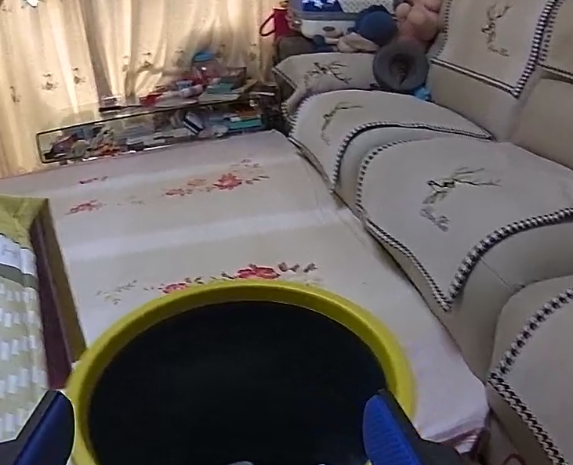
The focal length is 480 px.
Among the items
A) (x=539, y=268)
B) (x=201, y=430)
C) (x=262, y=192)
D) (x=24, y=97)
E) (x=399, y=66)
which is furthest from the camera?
(x=24, y=97)

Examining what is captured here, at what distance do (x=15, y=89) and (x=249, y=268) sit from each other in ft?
6.73

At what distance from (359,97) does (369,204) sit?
1.995 feet

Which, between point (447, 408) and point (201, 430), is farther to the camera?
point (447, 408)

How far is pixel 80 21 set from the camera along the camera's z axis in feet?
7.93

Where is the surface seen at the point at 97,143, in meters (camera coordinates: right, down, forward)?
(-0.993, -0.492, 2.408)

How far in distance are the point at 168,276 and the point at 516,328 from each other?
35.72 inches

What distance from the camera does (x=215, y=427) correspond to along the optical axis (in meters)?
0.42

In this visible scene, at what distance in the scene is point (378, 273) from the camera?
49.47 inches

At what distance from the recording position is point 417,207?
107.8 cm

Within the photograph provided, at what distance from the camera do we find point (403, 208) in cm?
112.6

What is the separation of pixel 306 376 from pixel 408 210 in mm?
777

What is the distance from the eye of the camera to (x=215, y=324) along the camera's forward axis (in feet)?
1.28

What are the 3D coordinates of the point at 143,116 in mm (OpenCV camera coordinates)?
(-745, -633, 2448)

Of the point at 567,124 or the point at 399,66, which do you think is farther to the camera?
the point at 399,66

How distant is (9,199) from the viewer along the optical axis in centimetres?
46.9

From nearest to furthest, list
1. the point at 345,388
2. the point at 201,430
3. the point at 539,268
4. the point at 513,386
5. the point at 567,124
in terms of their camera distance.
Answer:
the point at 345,388
the point at 201,430
the point at 513,386
the point at 539,268
the point at 567,124

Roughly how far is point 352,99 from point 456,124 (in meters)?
0.39

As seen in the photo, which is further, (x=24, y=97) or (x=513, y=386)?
(x=24, y=97)

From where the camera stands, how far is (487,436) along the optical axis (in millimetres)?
819

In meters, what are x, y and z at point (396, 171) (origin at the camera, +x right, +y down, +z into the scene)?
(0.283, -0.157, 1.211)

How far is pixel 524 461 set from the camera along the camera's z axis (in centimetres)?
71.3

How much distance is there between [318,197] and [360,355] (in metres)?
1.38
